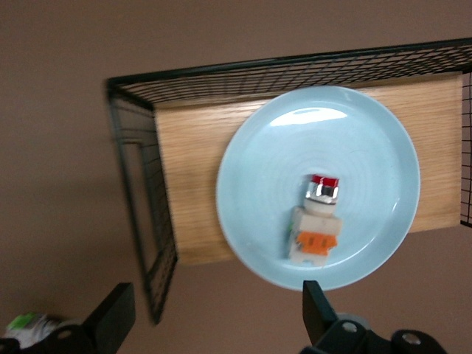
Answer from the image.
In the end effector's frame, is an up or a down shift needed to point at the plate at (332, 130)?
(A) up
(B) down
A

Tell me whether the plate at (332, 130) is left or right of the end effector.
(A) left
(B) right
B

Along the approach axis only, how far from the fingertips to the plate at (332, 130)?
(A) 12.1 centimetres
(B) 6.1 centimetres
A

